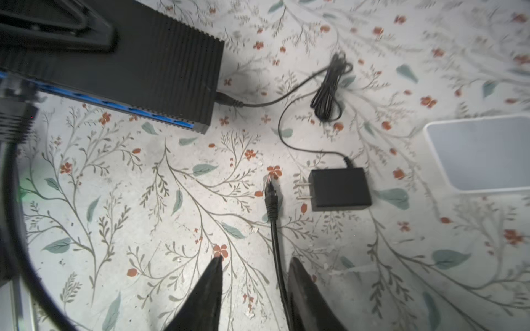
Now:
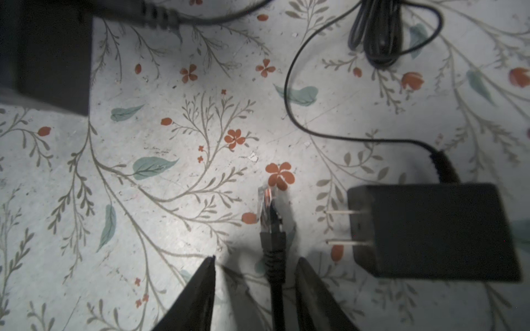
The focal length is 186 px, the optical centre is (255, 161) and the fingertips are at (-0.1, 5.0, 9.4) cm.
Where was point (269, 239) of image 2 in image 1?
[270, 198]
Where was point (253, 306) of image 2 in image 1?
[261, 238]
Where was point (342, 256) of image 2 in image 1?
[306, 210]
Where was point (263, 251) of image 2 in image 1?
[266, 208]
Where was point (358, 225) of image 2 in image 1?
[311, 190]
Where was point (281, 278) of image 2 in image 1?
[275, 216]
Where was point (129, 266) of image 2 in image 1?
[191, 222]
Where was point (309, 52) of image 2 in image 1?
[288, 112]
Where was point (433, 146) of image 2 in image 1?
[345, 155]
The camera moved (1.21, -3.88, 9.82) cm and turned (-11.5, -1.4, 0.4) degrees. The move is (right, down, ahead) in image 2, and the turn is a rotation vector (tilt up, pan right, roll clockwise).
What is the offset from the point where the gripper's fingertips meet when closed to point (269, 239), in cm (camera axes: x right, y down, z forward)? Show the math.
In image 1: (270, 198)
Lens distortion: small
Corrected for the turn = (270, 198) rotated by (11.5, 1.4, -0.4) degrees = (274, 160)
Shift in y = 160 - 239 = -79 px
Pixels from centre = 160 - 161 = -1 px
Depth = (focal length * move down - pixels from centre * move ahead) / shift = (186 * (-3.88) - (-1) * 9.82) / (-79) = (-721.68 - (-9.82)) / (-79) = -711.86 / (-79) = 9.0 cm
Right of the camera ≈ 0.7 cm
Down from the camera ≈ 3.5 cm
Offset = (right, down, depth) - fingertips = (0.7, 3.5, 9.0) - (-0.1, 5.0, 9.4) = (0.8, -1.5, -0.4) cm
Between the fingers? maybe
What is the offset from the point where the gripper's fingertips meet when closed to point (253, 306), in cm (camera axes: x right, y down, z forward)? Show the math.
In image 1: (261, 238)
Lens distortion: small
Corrected for the turn = (261, 238) rotated by (11.5, 1.4, -0.4) degrees = (265, 197)
Shift in y = 197 - 306 = -109 px
Pixels from centre = 197 - 161 = 36 px
Depth = (focal length * move down - pixels from centre * move ahead) / shift = (186 * (-3.88) - 36 * 9.82) / (-109) = (-721.68 - 353.52) / (-109) = -1075.2 / (-109) = 9.9 cm
Right of the camera ≈ -0.1 cm
Down from the camera ≈ 7.3 cm
Offset = (right, down, depth) - fingertips = (-0.1, 7.3, 9.9) - (-0.1, 5.0, 9.4) = (0.0, 2.3, 0.5) cm
Between the fingers? no
